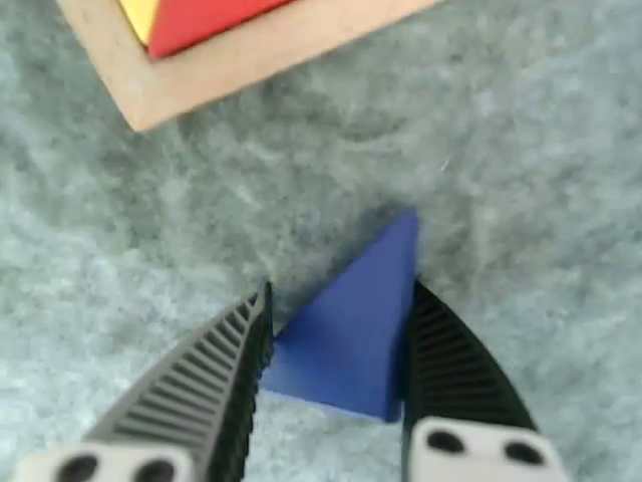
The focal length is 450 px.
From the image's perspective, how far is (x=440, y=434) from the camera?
7.5 cm

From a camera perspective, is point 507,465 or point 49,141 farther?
point 49,141

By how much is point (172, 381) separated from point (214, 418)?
0.014 metres

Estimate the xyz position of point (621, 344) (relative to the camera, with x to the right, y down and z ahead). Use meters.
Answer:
(0.086, 0.029, 0.129)

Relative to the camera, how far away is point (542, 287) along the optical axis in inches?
4.68

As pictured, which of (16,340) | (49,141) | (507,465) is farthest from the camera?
(16,340)

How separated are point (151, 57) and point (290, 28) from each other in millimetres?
25

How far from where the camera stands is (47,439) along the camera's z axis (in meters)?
0.137

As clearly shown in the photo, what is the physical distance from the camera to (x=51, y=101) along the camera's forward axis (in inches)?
3.64

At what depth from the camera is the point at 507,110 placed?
0.320ft

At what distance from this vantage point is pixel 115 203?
10.3 cm

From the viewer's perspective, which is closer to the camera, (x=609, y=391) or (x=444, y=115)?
(x=444, y=115)

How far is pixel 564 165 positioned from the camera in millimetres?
104

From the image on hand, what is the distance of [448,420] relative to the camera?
8.0 cm

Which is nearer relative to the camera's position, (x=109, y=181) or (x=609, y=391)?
(x=109, y=181)

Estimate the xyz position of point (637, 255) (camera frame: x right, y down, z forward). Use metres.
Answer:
(0.081, 0.004, 0.116)

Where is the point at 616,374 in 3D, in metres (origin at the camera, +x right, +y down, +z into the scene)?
(0.088, 0.039, 0.134)

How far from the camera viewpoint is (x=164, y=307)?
0.381 ft

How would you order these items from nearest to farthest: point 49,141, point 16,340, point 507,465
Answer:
point 507,465 → point 49,141 → point 16,340

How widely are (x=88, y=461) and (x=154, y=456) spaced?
10 mm

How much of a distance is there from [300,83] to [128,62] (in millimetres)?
32

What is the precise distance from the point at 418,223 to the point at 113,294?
0.078 meters

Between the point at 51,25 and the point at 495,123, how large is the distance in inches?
3.59
